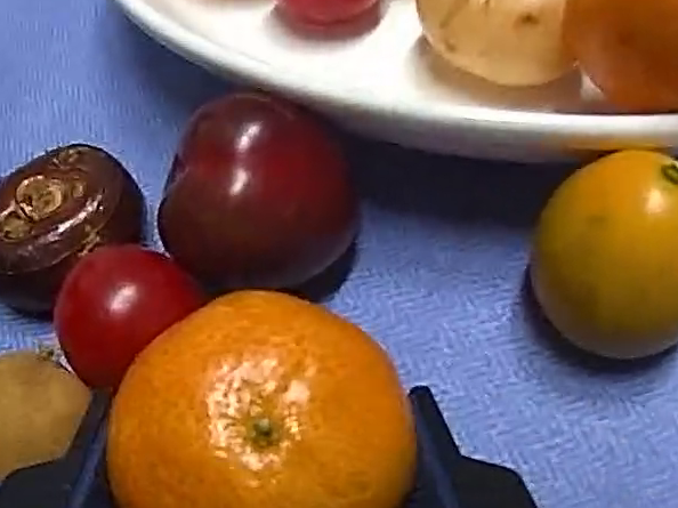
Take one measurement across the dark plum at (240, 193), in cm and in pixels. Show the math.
Actual size ≈ 3.8 cm
Opposite edges: (171, 170), (355, 231)
Size in pixels = √((355 − 171)² + (231 − 170)²) = 194 px
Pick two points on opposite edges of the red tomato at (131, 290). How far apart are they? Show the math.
Actual size ≈ 2.7 cm
Opposite edges: (65, 355), (168, 255)
Size in pixels = √((168 − 65)² + (355 − 255)²) = 144 px
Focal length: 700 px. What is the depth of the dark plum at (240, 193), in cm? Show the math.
Distance = focal length × actual size / size in pixels = 700 × 3.8 / 194 = 13.7 cm
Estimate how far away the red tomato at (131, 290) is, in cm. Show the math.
Distance = focal length × actual size / size in pixels = 700 × 2.7 / 144 = 13.1 cm
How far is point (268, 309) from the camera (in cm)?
10.5
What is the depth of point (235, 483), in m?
0.090
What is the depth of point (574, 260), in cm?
11.4
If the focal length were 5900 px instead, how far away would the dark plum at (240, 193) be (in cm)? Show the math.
Distance = focal length × actual size / size in pixels = 5900 × 3.8 / 194 = 115.6 cm
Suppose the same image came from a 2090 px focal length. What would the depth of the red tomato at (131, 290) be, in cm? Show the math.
Distance = focal length × actual size / size in pixels = 2090 × 2.7 / 144 = 39.2 cm
